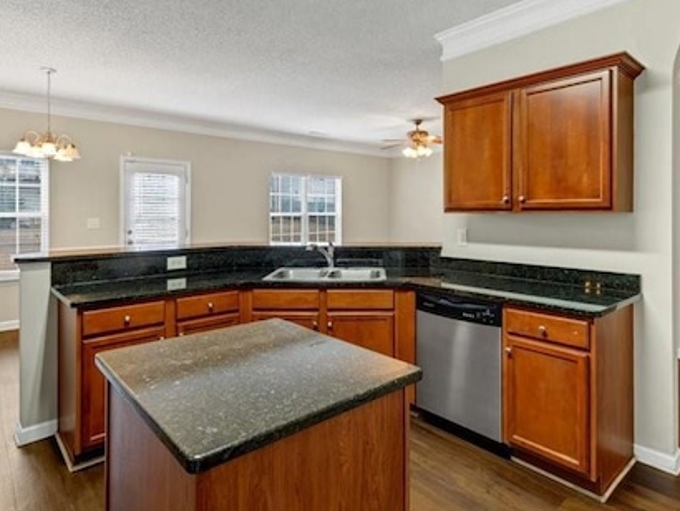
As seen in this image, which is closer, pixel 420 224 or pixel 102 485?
pixel 102 485

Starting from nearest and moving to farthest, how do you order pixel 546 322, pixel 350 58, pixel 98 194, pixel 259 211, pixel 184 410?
1. pixel 184 410
2. pixel 546 322
3. pixel 350 58
4. pixel 98 194
5. pixel 259 211

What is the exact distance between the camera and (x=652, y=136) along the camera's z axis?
226 centimetres

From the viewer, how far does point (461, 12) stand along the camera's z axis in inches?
112

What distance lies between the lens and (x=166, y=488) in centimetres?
108

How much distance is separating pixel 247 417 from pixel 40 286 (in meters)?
2.40

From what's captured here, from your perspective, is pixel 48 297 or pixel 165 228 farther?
pixel 165 228

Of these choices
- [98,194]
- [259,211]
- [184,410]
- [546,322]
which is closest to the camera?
[184,410]

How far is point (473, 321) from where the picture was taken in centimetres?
255

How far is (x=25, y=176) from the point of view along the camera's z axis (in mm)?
5421

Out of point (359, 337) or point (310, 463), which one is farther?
point (359, 337)

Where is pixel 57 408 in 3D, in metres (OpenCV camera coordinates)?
(-1.76, 0.94, 2.98)

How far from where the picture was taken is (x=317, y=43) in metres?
3.53

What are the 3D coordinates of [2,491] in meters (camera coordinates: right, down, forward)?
(-1.67, 1.16, 2.41)

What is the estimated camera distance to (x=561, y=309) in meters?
2.13

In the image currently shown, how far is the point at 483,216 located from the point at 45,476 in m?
3.01

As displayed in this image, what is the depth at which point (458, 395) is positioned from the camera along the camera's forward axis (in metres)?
2.69

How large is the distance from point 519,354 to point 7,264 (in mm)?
5706

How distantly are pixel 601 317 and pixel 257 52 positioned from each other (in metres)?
3.27

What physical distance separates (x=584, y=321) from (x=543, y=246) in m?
0.84

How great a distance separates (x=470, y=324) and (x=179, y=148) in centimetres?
528

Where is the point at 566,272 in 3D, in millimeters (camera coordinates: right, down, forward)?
(1392, 96, 2645)

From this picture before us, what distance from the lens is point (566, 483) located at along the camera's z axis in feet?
7.41
